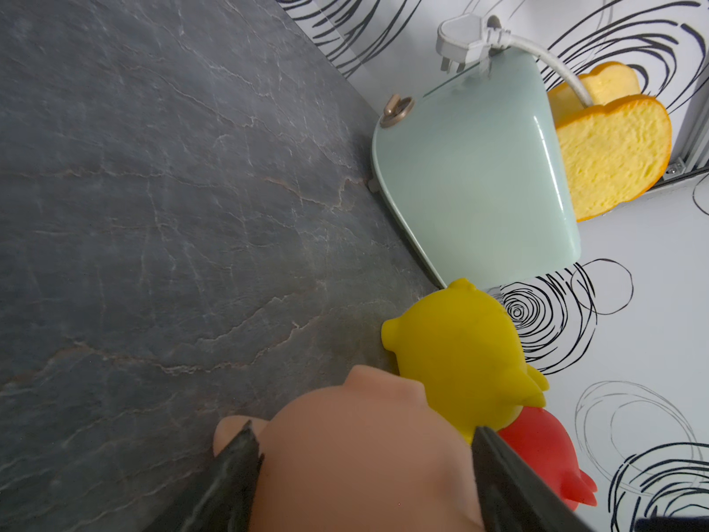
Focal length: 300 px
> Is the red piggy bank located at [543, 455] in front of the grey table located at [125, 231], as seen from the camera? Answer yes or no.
no
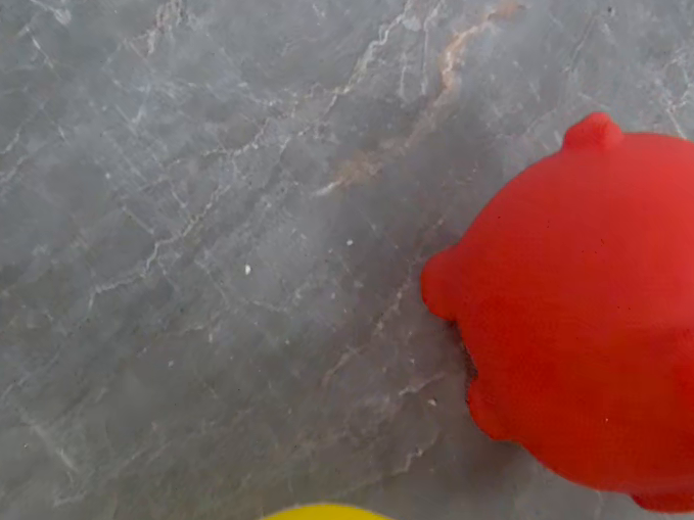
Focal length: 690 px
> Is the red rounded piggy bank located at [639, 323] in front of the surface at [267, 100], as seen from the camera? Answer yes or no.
yes
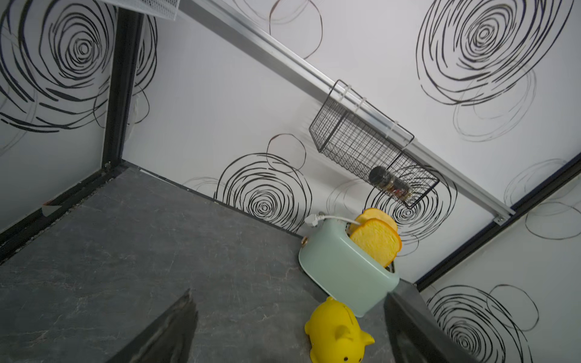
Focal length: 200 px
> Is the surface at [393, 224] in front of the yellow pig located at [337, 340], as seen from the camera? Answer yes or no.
no
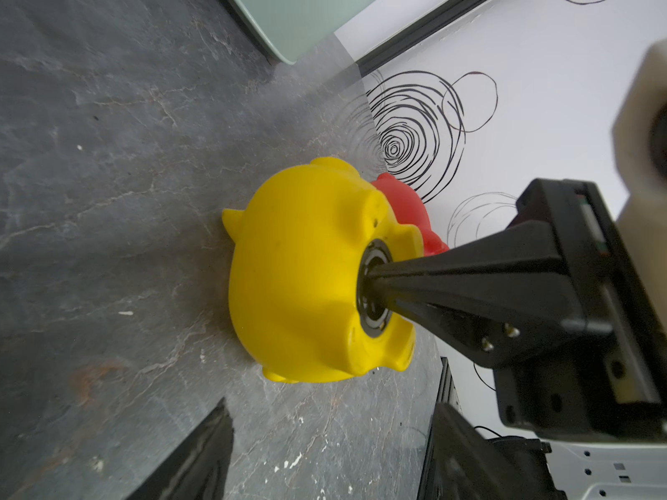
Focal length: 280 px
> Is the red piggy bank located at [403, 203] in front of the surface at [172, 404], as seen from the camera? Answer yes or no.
no
